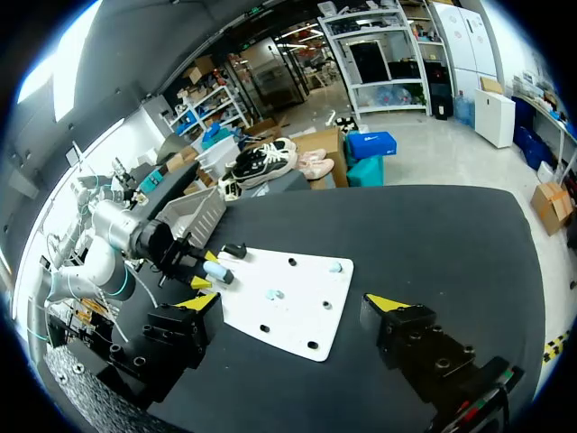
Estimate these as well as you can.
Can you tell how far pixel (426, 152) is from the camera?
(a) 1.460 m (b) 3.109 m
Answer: (a)
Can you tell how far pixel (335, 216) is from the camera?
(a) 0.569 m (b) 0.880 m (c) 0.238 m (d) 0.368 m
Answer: (d)
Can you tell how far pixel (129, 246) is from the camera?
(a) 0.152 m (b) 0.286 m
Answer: (b)
